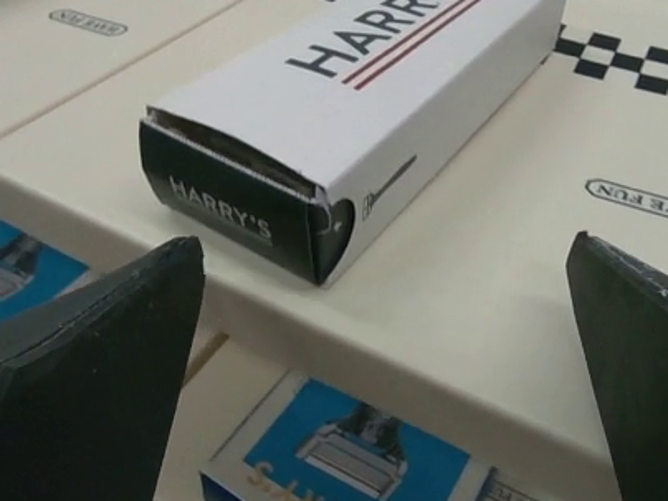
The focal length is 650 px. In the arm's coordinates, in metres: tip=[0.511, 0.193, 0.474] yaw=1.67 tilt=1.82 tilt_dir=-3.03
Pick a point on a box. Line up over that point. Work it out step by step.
Box: pixel (301, 144)
Where the gripper would land: (381, 300)
Error right in the picture: about -0.021 m
Error up in the picture: about 0.015 m
Picture right, in the arm's axes = (cos(yaw), sin(yaw)) = (cos(1.67), sin(1.67)) = (-0.099, 0.995)
Picture up, in the arm's axes = (-sin(yaw), cos(yaw)) = (-0.995, -0.099)
Move = error right * picture right + error up * picture up = -0.021 * (-0.099, 0.995) + 0.015 * (-0.995, -0.099) = (-0.013, -0.022) m
New position = tip + move = (0.511, 0.193) + (-0.013, -0.022) = (0.498, 0.171) m
Length of the move = sqrt((-0.013)^2 + (-0.022)^2) = 0.026 m
Lined up already (within 0.02 m)? 0.026 >= 0.02, so no
